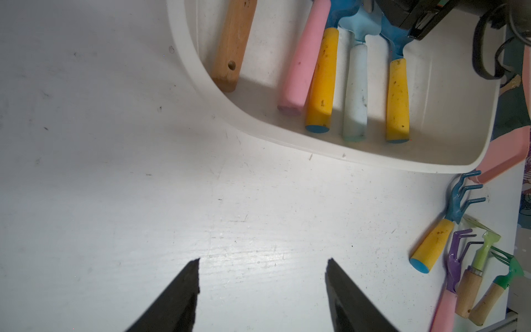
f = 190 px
Operator: If this photo were turned upside down, would the yellow handle at (397, 134) show up to the left or right of the pink handle at (294, 93)?
Robot: left
Operator: Would the NumPy slice img[:, :img.shape[1] // 2] include the whitish handle at (354, 122)?
Robot: no
Operator: Trimming a strip off just one side edge, which side, right or left, would you crop to cut out the yellow handle at (397, 134) but keep the pink handle at (294, 93)?
Robot: right
